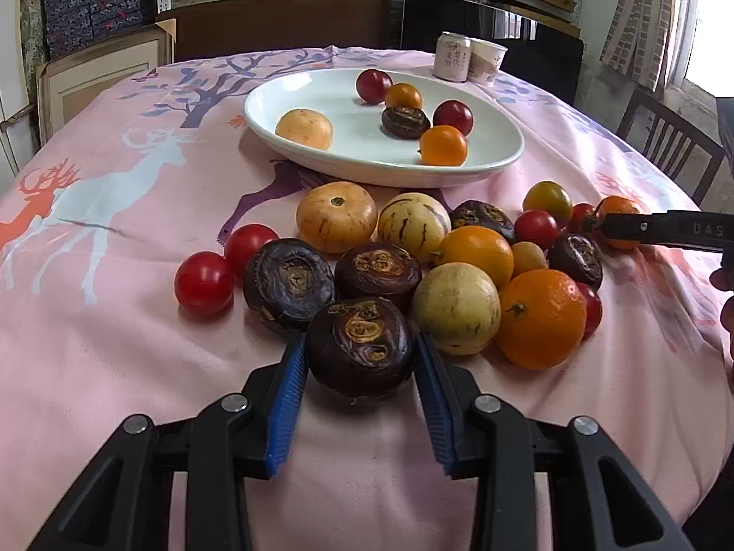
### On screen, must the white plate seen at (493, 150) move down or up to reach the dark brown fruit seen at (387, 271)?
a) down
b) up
a) down

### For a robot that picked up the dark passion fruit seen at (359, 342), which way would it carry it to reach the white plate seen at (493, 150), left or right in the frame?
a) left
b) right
b) right

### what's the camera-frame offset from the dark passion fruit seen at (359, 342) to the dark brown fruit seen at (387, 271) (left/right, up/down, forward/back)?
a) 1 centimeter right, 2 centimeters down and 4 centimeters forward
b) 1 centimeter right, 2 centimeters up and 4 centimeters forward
b) 1 centimeter right, 2 centimeters up and 4 centimeters forward

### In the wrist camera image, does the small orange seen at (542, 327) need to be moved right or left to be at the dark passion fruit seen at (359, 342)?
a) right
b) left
b) left

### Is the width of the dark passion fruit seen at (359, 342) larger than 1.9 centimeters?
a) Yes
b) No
a) Yes

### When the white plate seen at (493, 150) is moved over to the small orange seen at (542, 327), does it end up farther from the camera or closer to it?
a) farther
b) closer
b) closer

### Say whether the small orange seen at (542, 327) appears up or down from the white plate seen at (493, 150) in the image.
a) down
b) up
a) down

